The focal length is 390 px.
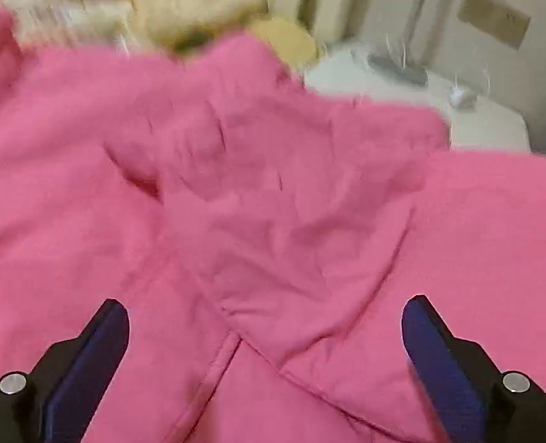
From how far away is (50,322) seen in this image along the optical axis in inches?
5.59

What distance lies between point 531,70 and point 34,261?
3.454 feet

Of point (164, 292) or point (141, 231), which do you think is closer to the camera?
point (164, 292)

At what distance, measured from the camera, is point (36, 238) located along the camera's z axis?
0.170m

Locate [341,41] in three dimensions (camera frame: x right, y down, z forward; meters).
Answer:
(0.176, -0.459, 0.908)

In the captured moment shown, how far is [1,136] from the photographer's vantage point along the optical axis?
0.216 metres

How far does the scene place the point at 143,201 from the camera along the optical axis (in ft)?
0.688

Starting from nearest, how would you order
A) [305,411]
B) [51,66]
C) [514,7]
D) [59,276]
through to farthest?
[305,411] → [59,276] → [51,66] → [514,7]

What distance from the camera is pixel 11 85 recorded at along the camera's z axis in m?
0.255

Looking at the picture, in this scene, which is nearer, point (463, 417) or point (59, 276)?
point (463, 417)

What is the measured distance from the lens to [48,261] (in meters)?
0.164

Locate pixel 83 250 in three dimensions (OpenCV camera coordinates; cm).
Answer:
(-9.4, 1.5, 17.6)

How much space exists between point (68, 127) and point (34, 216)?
0.285 ft

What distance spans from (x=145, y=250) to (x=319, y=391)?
0.107 meters

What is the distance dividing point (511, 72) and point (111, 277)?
3.313 feet

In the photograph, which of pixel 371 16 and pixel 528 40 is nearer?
pixel 528 40

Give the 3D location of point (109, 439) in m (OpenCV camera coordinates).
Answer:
(-0.057, 0.078, 0.113)

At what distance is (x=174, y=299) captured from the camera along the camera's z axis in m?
0.168

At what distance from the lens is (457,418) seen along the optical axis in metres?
0.074

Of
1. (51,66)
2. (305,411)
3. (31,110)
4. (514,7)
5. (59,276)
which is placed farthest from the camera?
(514,7)

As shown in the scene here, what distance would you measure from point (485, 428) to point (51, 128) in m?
0.283

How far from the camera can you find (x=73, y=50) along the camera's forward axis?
305 mm

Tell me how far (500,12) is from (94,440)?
3.426 ft
